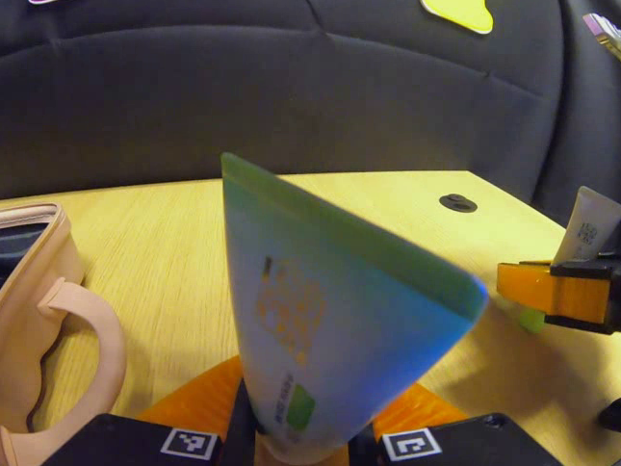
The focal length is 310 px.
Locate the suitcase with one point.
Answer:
(5,350)

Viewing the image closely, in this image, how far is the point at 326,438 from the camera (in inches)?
2.81

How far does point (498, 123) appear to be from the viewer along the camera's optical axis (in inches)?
18.72

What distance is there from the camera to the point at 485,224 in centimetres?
36.9

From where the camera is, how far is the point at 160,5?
22.9cm

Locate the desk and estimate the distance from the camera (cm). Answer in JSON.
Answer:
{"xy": [168, 253], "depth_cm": 27.2}

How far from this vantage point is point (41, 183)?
32.1 cm

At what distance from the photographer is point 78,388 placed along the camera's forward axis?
5.03 inches

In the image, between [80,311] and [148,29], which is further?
[148,29]

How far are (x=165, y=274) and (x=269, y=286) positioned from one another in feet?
0.719

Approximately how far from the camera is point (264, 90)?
35.0 cm

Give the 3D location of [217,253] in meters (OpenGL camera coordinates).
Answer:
(-0.088, -0.023, -0.282)

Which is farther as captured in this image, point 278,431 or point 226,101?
point 226,101

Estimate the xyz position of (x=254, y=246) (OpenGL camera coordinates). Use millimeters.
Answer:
(-12, -3, -65)

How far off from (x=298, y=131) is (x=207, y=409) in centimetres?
38.8

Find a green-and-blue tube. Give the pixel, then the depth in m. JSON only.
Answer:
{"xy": [342, 302], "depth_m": 0.053}

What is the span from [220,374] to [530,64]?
72.1 cm

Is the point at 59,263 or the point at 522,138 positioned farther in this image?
the point at 522,138

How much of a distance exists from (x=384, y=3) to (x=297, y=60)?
0.162 meters

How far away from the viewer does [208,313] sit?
216 millimetres
